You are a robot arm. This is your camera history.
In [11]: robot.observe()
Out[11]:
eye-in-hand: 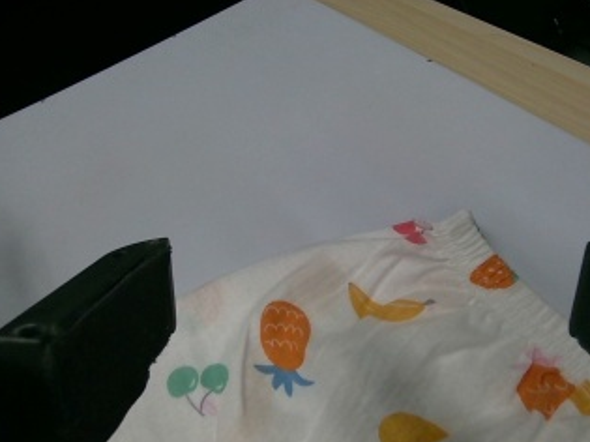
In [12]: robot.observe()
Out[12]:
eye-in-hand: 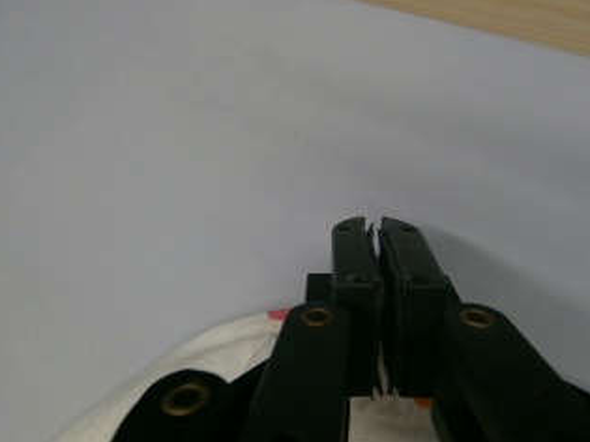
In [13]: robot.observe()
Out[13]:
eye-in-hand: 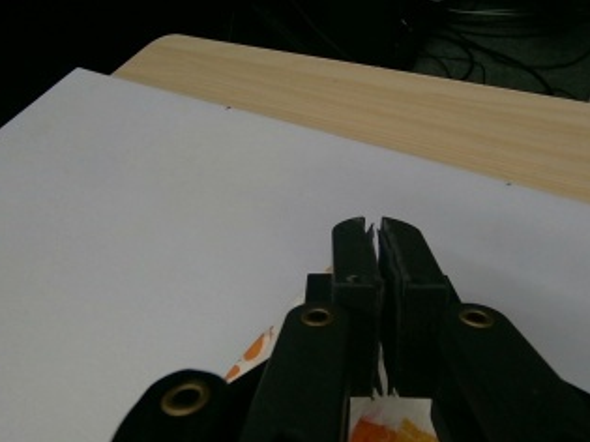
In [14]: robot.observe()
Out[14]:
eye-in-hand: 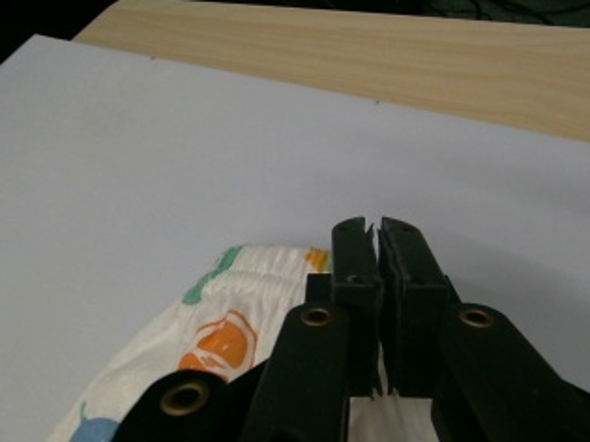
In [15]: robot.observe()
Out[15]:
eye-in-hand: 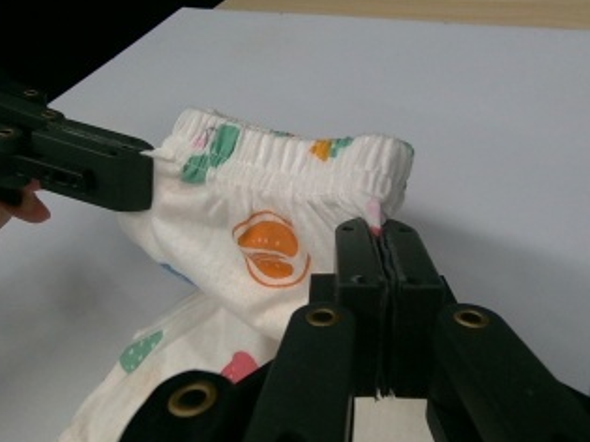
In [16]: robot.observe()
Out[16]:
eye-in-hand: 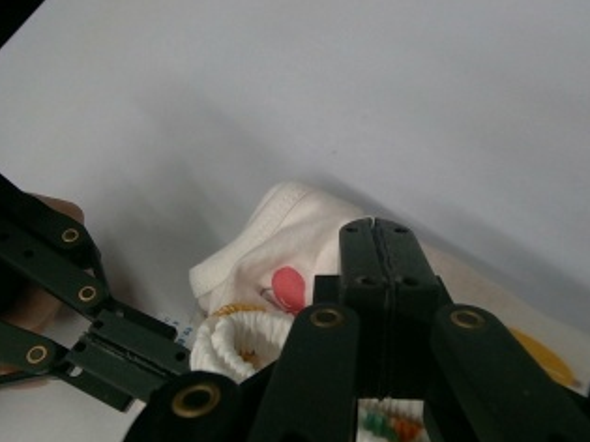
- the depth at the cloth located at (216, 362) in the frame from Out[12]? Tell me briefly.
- About 9.9 centimetres from the camera.
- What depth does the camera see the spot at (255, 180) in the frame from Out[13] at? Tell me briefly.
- 25.1 centimetres.
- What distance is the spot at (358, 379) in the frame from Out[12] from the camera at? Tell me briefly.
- It's 7.7 centimetres away.
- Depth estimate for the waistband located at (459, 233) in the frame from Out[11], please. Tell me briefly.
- The waistband located at (459, 233) in the frame from Out[11] sits about 19.1 centimetres away.
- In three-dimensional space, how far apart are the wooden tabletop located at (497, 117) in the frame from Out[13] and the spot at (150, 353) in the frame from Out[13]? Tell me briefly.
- Looks like 24.7 centimetres.
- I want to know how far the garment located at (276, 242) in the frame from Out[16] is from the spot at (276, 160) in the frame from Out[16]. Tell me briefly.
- That's roughly 7.3 centimetres.
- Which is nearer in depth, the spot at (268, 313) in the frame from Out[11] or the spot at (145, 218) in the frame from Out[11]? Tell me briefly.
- It's the spot at (268, 313) in the frame from Out[11].
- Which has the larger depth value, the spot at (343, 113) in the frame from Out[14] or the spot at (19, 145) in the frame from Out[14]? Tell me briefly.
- The spot at (19, 145) in the frame from Out[14] lies farther out.
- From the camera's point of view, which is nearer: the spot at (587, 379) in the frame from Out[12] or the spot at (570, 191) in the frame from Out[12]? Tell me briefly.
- Should be the spot at (587, 379) in the frame from Out[12].
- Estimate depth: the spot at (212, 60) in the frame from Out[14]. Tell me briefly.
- Maybe 33.4 centimetres.
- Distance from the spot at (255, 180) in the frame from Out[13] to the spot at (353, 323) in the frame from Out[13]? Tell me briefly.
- Looks like 18.2 centimetres.
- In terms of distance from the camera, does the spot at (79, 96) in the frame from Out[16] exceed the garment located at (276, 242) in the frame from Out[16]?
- Yes.
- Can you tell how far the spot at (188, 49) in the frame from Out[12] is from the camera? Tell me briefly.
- Estimated at 19.2 centimetres.
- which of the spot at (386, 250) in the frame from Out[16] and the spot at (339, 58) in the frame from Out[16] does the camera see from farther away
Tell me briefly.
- The spot at (339, 58) in the frame from Out[16] is further.
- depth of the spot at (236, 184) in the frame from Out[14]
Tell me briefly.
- Approximately 21.3 centimetres.
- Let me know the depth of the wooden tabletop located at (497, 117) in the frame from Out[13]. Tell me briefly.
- It's 25.6 centimetres away.
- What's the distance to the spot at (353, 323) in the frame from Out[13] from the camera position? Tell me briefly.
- Its depth is about 7.8 centimetres.
